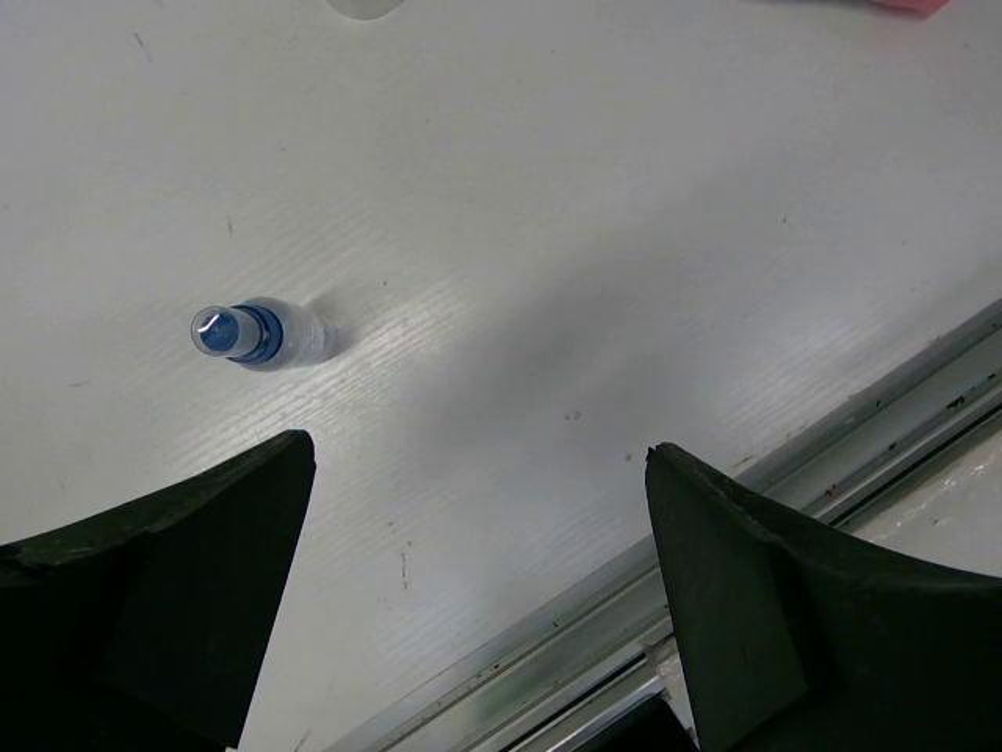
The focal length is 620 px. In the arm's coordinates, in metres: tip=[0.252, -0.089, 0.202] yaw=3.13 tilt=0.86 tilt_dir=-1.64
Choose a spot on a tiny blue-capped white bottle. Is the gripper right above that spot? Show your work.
Tiny blue-capped white bottle: at (262, 332)
Going straight down, the gripper lands at: (467, 405)
Error right in the image ~ -0.077 m
Error up in the image ~ 0.032 m
Image right, in the arm's axes = (cos(yaw), sin(yaw)) = (cos(3.13), sin(3.13)) = (-1.000, 0.012)
Image up, in the arm's axes = (-sin(yaw), cos(yaw)) = (-0.012, -1.000)
Move = error right * image right + error up * image up = -0.077 * (-1.000, 0.012) + 0.032 * (-0.012, -1.000) = (0.077, -0.033) m
New position = tip + move = (0.252, -0.089) + (0.077, -0.033) = (0.329, -0.122) m
Distance to move = sqrt(0.077**2 + (-0.033)**2) = 0.084 m
Lined up (within 0.02 m)? 0.084 >= 0.02, so no
